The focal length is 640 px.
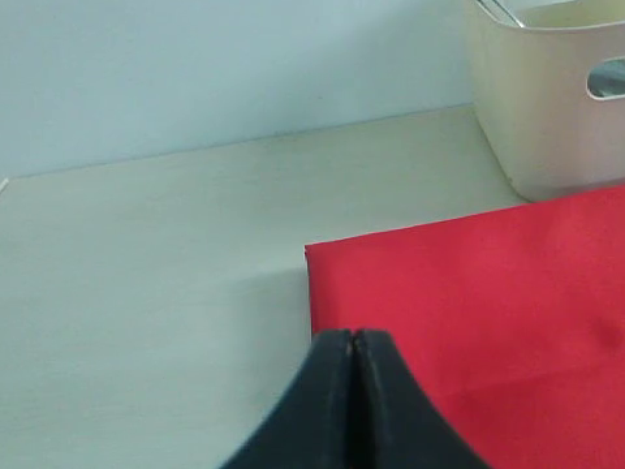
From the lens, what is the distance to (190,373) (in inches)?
15.50

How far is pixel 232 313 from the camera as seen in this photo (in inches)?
17.09

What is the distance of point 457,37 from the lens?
0.612 metres

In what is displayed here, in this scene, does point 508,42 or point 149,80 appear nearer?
point 508,42

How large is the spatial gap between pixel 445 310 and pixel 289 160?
0.281 metres

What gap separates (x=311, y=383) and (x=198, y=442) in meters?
0.276

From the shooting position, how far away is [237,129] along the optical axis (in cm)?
66.0

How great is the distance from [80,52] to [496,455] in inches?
20.07

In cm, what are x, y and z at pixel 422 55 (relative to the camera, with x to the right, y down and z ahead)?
(10.9, -17.7, 62.1)

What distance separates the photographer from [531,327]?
35.9 centimetres

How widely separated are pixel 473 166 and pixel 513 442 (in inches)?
11.42

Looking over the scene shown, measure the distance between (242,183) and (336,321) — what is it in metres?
0.241

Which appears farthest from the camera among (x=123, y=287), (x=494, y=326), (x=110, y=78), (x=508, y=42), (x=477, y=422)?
(x=110, y=78)

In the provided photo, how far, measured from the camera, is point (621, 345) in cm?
34.0

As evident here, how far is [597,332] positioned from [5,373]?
36.0cm

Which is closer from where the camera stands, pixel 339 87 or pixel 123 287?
pixel 123 287

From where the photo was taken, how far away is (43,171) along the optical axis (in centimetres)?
68.1

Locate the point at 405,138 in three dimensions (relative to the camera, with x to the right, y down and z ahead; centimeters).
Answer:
(9.0, -9.3, 61.1)

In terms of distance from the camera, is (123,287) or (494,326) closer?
(494,326)

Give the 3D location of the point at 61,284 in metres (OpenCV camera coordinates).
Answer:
(-0.188, 0.037, 0.501)

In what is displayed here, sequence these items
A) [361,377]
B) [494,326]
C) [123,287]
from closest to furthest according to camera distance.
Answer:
[361,377] → [494,326] → [123,287]

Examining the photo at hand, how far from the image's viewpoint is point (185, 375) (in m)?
0.393

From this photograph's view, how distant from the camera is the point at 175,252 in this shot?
0.511 m
